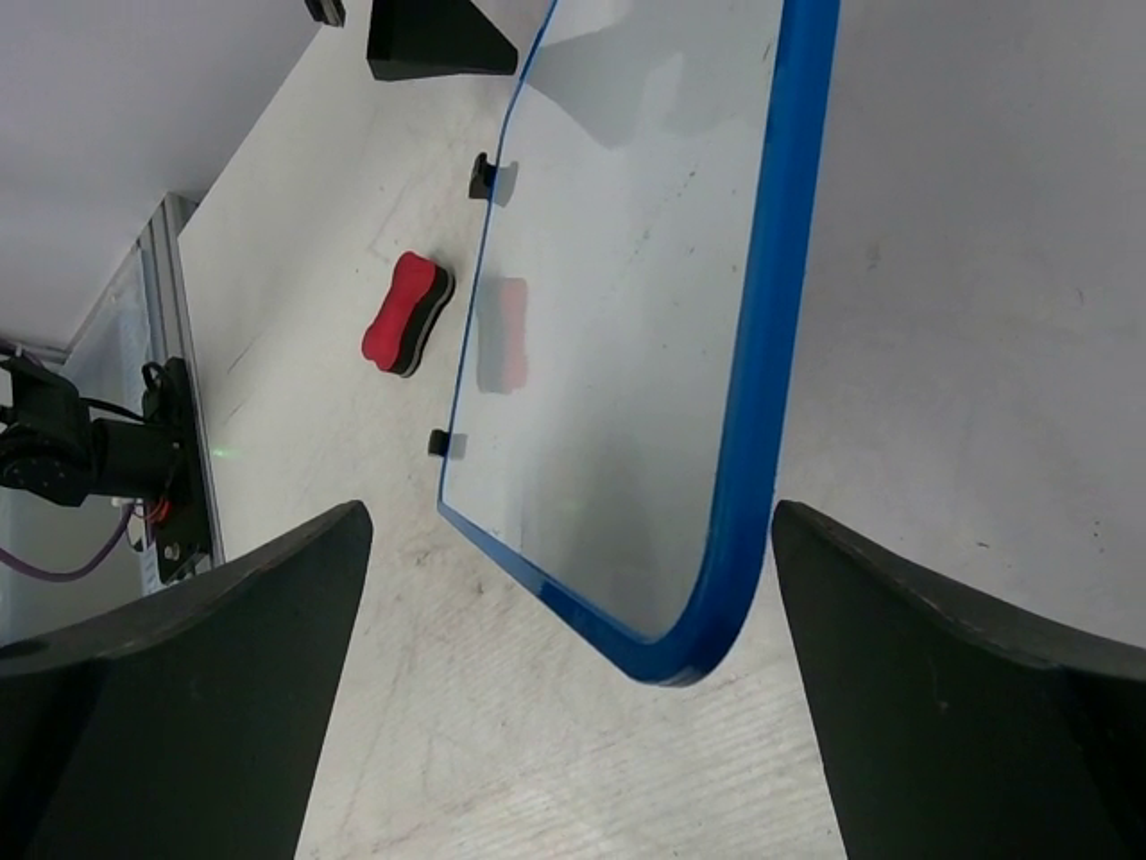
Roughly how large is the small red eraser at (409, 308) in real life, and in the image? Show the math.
Physical span ≈ 7.1 cm
Edge pixels: (381, 369), (432, 262)
Span in pixels = √((432 - 381)² + (369 - 262)²) = 119 px
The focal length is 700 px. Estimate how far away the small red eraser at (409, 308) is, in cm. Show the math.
Depth = focal length × physical span / span in pixels = 700 × 7.1 / 119 = 41.8 cm
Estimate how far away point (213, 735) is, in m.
0.087
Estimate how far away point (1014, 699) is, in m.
0.068
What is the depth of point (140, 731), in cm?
7.3
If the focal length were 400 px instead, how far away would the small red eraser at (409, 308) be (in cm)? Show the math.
Depth = focal length × physical span / span in pixels = 400 × 7.1 / 119 = 23.9 cm
